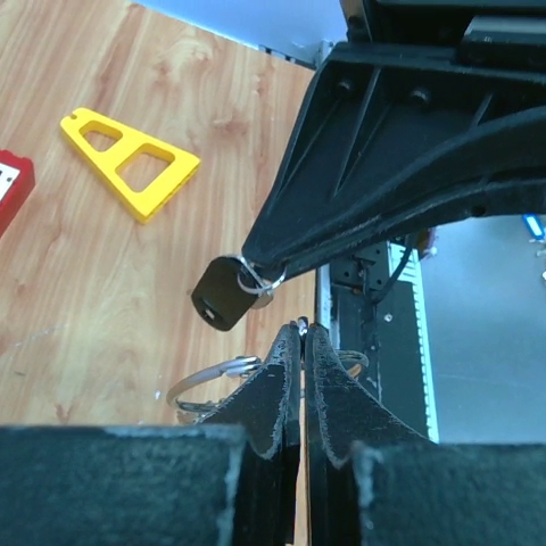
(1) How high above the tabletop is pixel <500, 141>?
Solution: 0.340m.
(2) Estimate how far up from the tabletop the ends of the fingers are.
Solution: 0.287m.
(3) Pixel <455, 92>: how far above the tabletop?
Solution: 0.335m.
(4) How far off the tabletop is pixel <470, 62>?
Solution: 0.344m.
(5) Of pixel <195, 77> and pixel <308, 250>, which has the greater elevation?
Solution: Pixel <308, 250>.
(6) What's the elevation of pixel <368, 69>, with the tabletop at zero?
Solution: 0.321m.
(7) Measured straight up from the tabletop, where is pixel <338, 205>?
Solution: 0.298m.
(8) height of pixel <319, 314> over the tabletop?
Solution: 0.000m.
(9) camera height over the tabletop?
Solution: 0.415m.
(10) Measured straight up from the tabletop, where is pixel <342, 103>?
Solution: 0.304m.
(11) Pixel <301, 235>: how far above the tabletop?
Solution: 0.287m.
